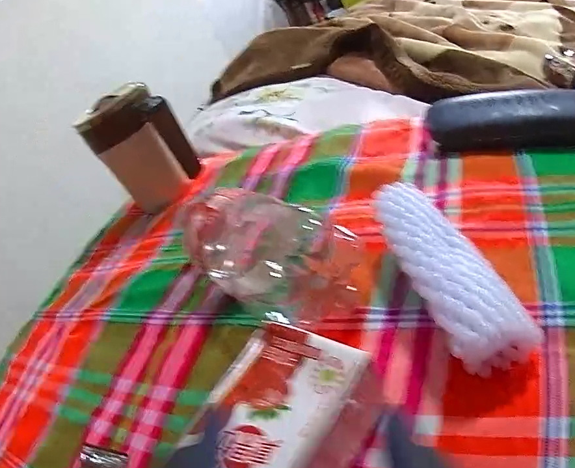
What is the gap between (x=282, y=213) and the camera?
0.619 ft

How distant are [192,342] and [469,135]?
23.7cm

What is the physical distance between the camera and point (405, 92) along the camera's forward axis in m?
0.582

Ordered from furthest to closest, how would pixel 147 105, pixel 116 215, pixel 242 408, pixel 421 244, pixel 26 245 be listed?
pixel 26 245, pixel 116 215, pixel 147 105, pixel 421 244, pixel 242 408

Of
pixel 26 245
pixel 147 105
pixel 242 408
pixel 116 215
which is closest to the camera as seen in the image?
pixel 242 408

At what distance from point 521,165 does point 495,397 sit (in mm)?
174

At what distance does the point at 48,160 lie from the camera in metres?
1.070

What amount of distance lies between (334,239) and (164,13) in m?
1.668

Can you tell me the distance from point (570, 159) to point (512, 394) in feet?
0.604

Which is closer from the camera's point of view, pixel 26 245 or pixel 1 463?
pixel 1 463

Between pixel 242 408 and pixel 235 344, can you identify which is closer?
pixel 242 408

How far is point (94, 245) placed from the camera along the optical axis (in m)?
0.430

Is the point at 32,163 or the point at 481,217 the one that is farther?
the point at 32,163

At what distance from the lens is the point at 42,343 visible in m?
0.307

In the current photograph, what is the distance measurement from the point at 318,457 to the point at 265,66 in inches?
34.00

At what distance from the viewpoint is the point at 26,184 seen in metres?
1.011

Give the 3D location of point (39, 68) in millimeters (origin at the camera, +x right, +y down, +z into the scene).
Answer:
(-770, -570, 1021)

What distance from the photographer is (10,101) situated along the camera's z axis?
0.949 meters

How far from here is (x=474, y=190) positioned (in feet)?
0.767

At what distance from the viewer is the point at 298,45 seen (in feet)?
2.726

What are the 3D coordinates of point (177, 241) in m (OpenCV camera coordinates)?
(-0.095, 0.005, 0.340)

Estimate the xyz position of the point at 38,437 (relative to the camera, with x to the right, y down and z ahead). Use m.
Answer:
(-0.177, 0.131, 0.213)

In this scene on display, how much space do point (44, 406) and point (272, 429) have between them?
218 millimetres
